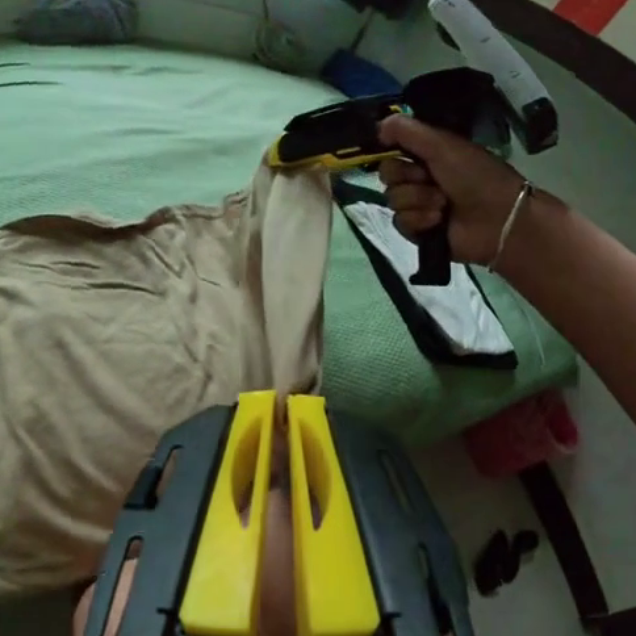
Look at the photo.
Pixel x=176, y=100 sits 76 cm from the camera.
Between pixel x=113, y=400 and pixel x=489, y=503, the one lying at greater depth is pixel x=489, y=503.
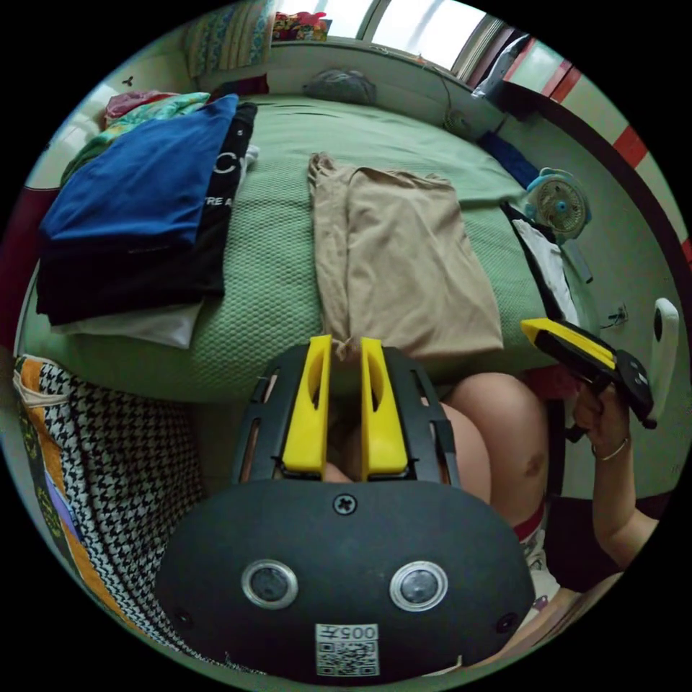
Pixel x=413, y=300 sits 25 cm from the camera.
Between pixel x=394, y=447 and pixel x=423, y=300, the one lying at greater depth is pixel x=423, y=300.
